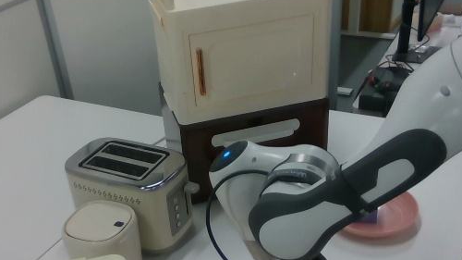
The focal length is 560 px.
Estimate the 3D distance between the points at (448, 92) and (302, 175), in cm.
20.5
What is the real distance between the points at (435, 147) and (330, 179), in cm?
11.9
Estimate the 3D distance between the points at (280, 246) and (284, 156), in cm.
13.5
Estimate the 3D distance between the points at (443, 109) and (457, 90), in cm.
2.4
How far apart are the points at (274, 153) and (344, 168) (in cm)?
14.4
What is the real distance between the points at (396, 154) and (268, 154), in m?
0.205
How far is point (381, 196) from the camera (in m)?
0.636
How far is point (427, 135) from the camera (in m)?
0.598
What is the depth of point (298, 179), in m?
0.717
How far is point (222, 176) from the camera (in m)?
0.782
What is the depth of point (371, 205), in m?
0.645
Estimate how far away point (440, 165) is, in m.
0.615
